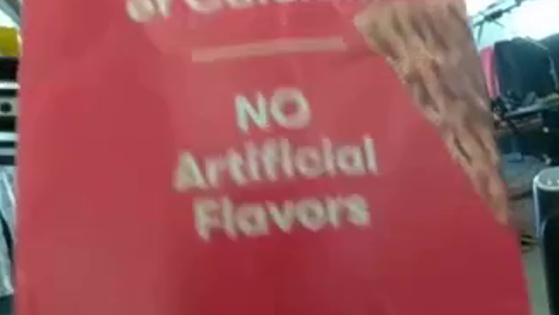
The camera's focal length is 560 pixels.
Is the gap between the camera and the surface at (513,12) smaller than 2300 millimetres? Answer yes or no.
no
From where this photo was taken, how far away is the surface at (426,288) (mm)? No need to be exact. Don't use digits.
sixty-five millimetres
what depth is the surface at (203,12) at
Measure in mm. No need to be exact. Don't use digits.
seventy-two millimetres
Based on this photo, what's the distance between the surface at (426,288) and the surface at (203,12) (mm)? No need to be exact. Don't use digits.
forty-three millimetres
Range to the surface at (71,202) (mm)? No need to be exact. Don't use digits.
sixty-four millimetres
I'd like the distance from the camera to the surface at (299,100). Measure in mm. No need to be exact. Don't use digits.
sixty-nine millimetres
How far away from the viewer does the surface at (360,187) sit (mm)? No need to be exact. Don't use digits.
sixty-seven millimetres
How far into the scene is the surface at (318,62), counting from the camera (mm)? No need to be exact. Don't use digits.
seventy-one millimetres
